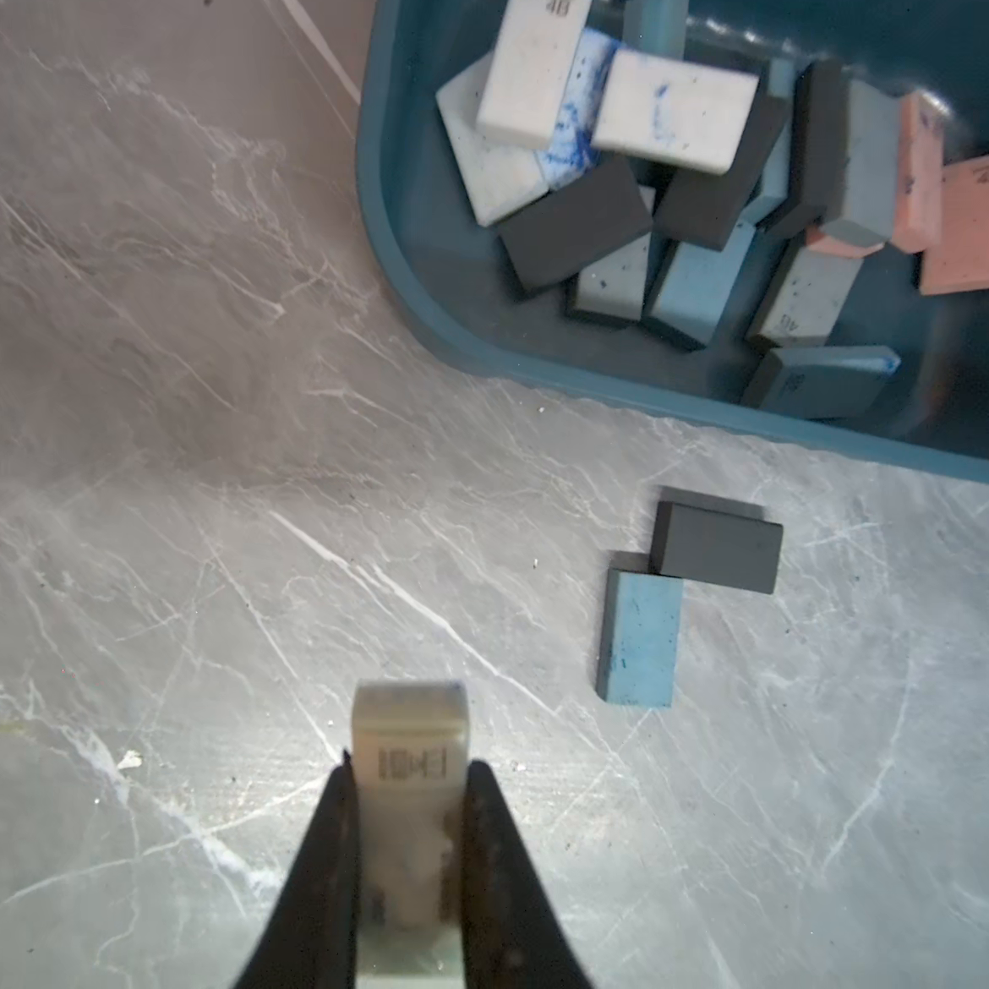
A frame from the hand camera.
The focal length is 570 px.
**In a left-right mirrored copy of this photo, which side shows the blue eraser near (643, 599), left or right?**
left

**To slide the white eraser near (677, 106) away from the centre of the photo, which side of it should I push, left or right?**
left

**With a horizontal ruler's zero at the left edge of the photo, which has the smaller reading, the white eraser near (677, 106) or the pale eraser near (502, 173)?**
the pale eraser

